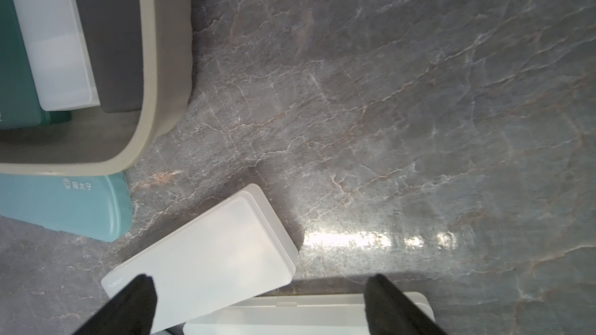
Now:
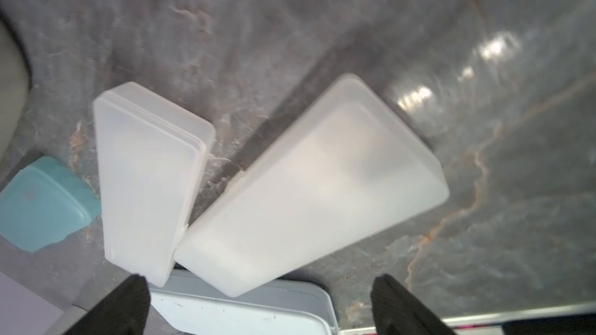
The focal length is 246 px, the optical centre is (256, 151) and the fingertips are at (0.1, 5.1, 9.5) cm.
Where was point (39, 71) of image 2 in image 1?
[183, 124]
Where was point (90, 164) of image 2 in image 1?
[156, 199]
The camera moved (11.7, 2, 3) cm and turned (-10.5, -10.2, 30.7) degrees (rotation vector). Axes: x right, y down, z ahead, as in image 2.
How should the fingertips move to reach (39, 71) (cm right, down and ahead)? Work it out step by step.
In image 1: (183, 124)
Lens distortion: small
Without the rotation = (183, 124) rotated by (10.5, 10.2, -30.7) degrees = (211, 111)
Shift in x = 211 − 39 = 172 px
Pixels from centre = 211 − 256 = -45 px
Depth = (focal length × move right − pixels from centre × move ahead) ÷ shift = (246 × 11.7 − (-45) × 3) ÷ 172 = (2878.2 − (-135)) ÷ 172 = 3013.2 ÷ 172 = 17.5 cm
Right of the camera ≈ -15.5 cm
Down from the camera ≈ -5.3 cm
Offset = (right, down, depth) − fingertips = (-15.5, -5.3, 17.5) − (0.1, 5.1, 9.5) = (-15.6, -10.4, 8.0) cm
Between the fingers? no
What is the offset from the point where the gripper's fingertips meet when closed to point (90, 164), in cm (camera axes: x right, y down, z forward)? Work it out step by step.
In image 1: (156, 199)
Lens distortion: small
Without the rotation = (156, 199) rotated by (10.5, 10.2, -30.7) degrees = (228, 184)
Shift in x = 228 − 90 = 138 px
Pixels from centre = 228 − 256 = -28 px
Depth = (focal length × move right − pixels from centre × move ahead) ÷ shift = (246 × 11.7 − (-28) × 3) ÷ 138 = (2878.2 − (-84)) ÷ 138 = 2962.2 ÷ 138 = 21.5 cm
Right of the camera = (x − centre x) × depth ÷ focal length = (90 − 256) × 21.5 ÷ 246 = -14.5 cm
Down from the camera = (y − centre y) × depth ÷ focal length = (164 − 151) × 21.5 ÷ 246 = 1.1 cm
Offset = (right, down, depth) − fingertips = (-14.5, 1.1, 21.5) − (0.1, 5.1, 9.5) = (-14.6, -4.0, 12.0) cm
Between the fingers? no
